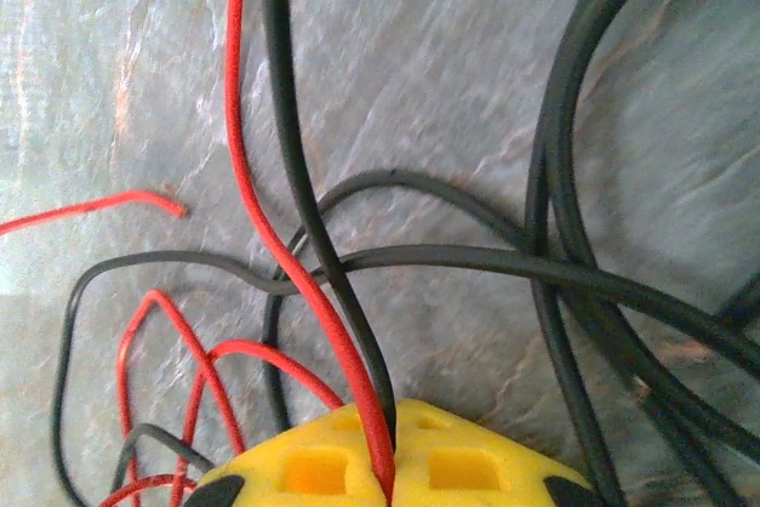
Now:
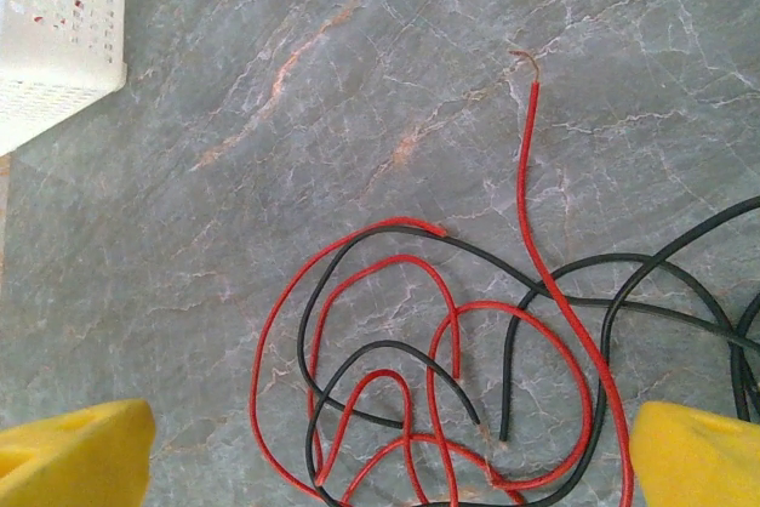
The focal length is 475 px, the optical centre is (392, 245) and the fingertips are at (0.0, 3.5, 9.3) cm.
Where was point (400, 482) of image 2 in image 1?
out of view
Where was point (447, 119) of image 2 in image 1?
[141, 34]
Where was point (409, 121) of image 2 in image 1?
[114, 65]
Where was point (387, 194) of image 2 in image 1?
[126, 183]
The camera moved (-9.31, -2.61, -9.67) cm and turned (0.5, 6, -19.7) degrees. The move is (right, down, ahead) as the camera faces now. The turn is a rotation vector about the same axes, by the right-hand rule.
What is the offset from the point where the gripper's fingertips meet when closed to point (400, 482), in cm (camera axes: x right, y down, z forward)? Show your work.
Match in image 1: out of view, so can't triangulate
Estimated depth ≈ 23.0 cm
Right of the camera = (x − centre x) × depth ÷ focal length = (400 − 392) × 23.0 ÷ 475 = 0.4 cm
Down from the camera = (y − centre y) × depth ÷ focal length = (482 − 245) × 23.0 ÷ 475 = 11.5 cm
From the fingertips = (right, down, depth) − fingertips = (0.4, 11.5, 23.0) − (0.0, 3.5, 9.3) = (0.4, 8.0, 13.7) cm
Would the fingertips close on that exact spot? no
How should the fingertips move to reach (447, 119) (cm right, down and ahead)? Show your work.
Match in image 1: (141, 34)
Lens distortion: small
With the camera's turn undone = (141, 34) rotated by (-0.5, -6, 19.7) degrees = (168, -57)
Disparity in x = 168 − 447 = -279 px
Pixels from centre = 168 − 392 = -224 px
Depth = (focal length × move right − pixels from centre × move ahead) ÷ disparity = (475 × (-9.31) − (-224) × (-9.67)) ÷ (-279) = (-4422.25 − 2166.08) ÷ (-279) = -6588.33 ÷ (-279) = 23.6 cm
Right of the camera = (x − centre x) × depth ÷ focal length = (447 − 392) × 23.6 ÷ 475 = 2.7 cm
Down from the camera = (y − centre y) × depth ÷ focal length = (119 − 245) × 23.6 ÷ 475 = -6.3 cm
From the fingertips = (right, down, depth) − fingertips = (2.7, -6.3, 23.6) − (0.0, 3.5, 9.3) = (2.7, -9.8, 14.3) cm
Would the fingertips close on that exact spot? no
